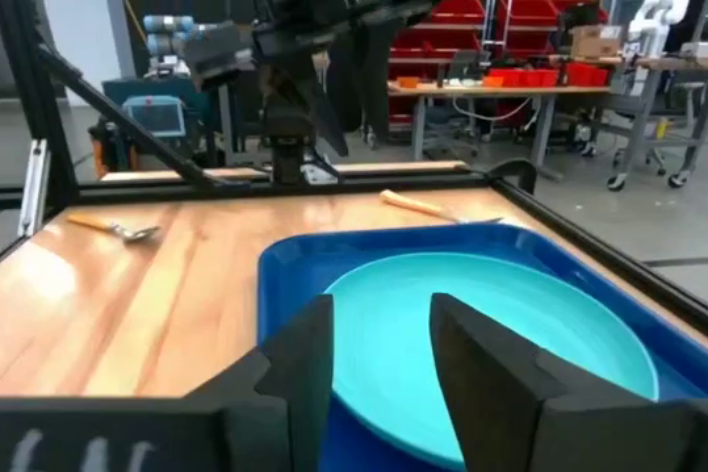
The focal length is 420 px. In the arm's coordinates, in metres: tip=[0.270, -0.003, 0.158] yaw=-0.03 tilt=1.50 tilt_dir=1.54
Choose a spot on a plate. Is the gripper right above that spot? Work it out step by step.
Plate: pixel (548, 314)
Spot straight below the gripper: below the image
Gap right in the image ≈ 0.174 m
Gap up in the image ≈ 0.222 m
Image right, in the arm's axes = (cos(yaw), sin(yaw)) = (cos(-0.03), sin(-0.03)) = (1.000, -0.030)
Image up, in the arm's axes = (-sin(yaw), cos(yaw)) = (0.030, 1.000)
Move = gap right × image right + gap up × image up = 0.174 × (1.000, -0.030) + 0.222 × (0.030, 1.000) = (0.181, 0.217) m
Goal = tip + move = (0.270, -0.003) + (0.181, 0.217) = (0.451, 0.214) m
Length of the move = √(0.181² + 0.217²) = 0.283 m
Lined up (within 0.02 m)? 0.283 ≥ 0.02, so no
